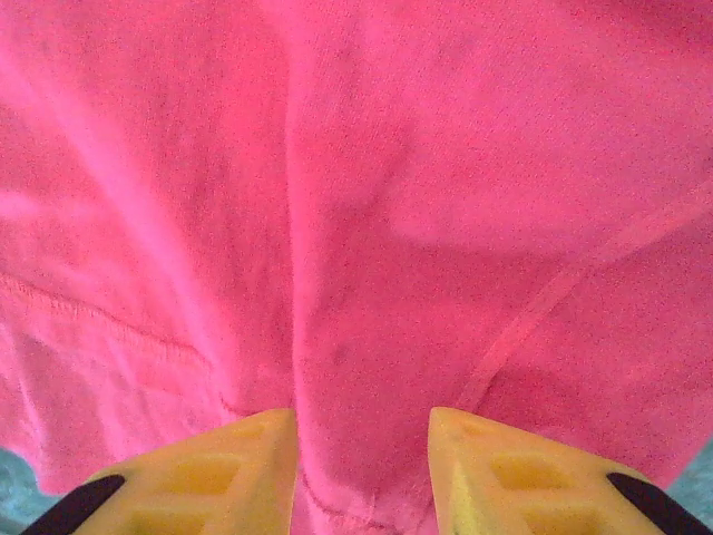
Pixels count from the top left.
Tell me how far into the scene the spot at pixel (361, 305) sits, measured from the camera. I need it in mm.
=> 132
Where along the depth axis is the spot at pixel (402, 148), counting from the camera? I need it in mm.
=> 118
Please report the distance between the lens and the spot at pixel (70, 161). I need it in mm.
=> 145
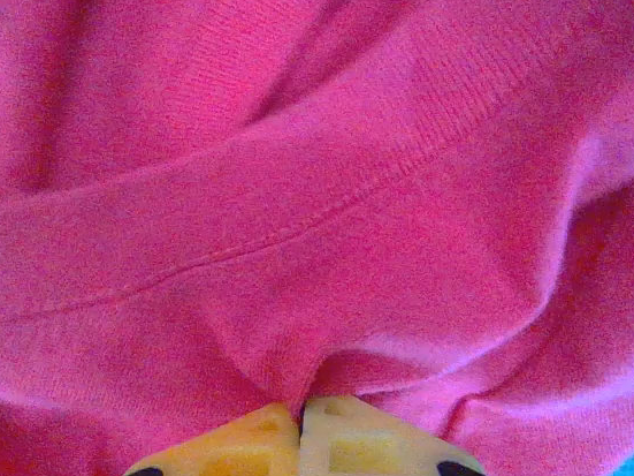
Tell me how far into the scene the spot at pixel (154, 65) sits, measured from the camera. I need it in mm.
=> 85
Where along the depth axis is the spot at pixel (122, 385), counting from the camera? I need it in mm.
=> 86
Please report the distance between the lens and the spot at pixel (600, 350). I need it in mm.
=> 85
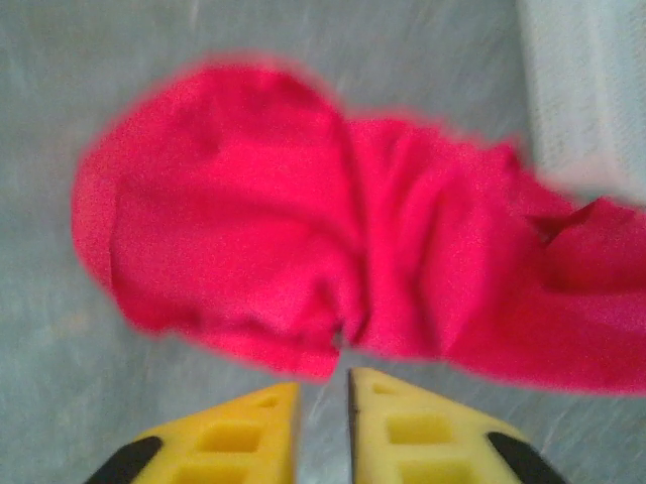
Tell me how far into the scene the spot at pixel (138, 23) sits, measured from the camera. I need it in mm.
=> 304
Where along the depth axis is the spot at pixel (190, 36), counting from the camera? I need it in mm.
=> 318
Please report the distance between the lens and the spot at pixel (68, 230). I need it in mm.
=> 271
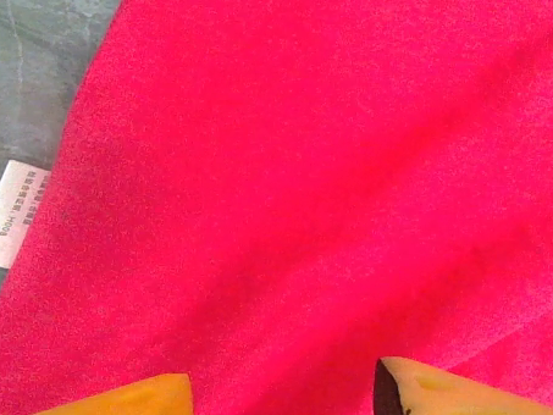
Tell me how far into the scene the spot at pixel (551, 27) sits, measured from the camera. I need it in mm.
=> 156
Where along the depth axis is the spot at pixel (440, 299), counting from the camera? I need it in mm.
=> 167
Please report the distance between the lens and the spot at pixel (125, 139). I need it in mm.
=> 129
